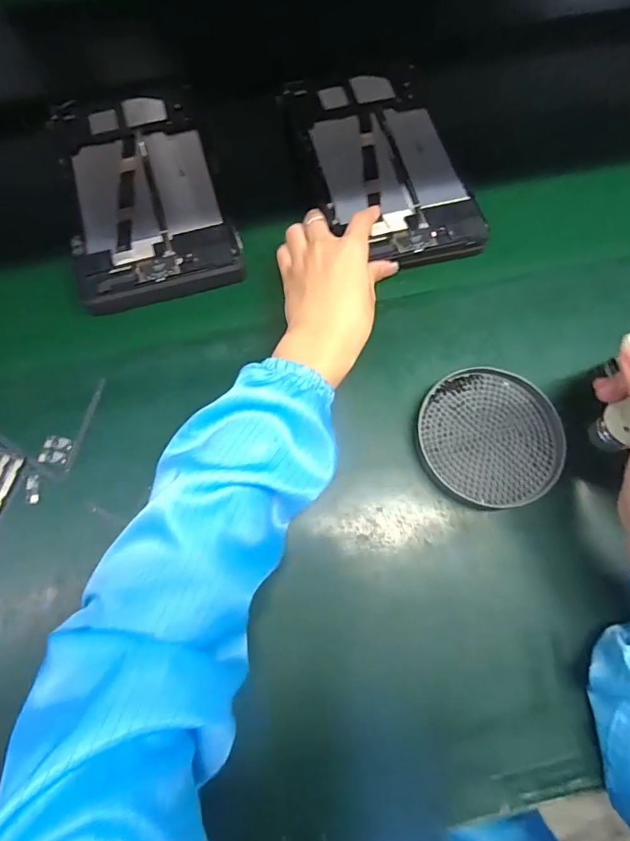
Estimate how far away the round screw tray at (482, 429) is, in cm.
37.9
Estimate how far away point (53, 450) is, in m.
0.39
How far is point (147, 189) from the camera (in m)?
0.45
